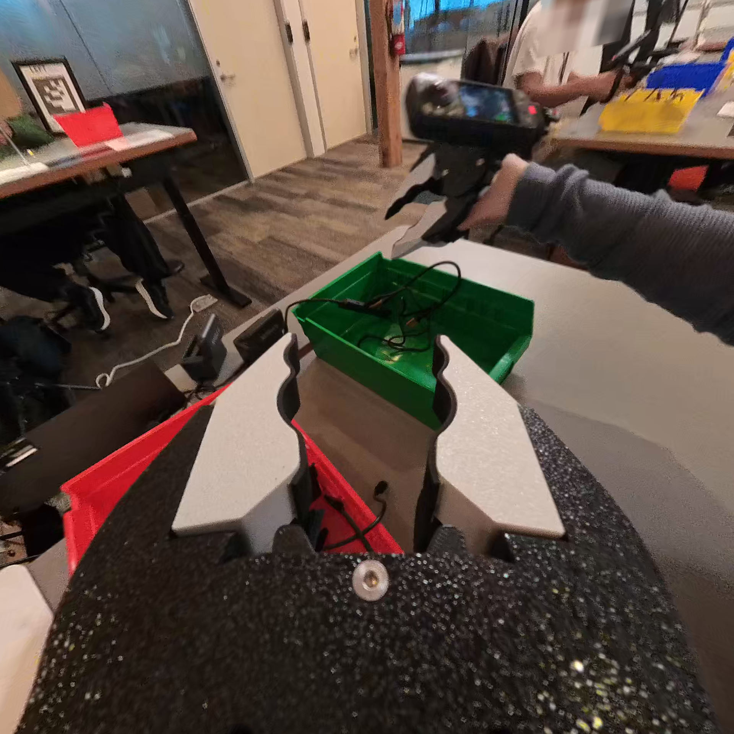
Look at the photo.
the surface at <692, 97> observed depth = 4 feet
depth at the surface at <224, 165> = 11 feet
depth of the surface at <541, 101> = 5 feet
nearer the camera, the surface at <348, 347> or the surface at <212, 206> = the surface at <348, 347>
the surface at <185, 189> vs the surface at <590, 454> nearer camera = the surface at <590, 454>
dist the surface at <348, 347> to the surface at <224, 165> = 13 feet
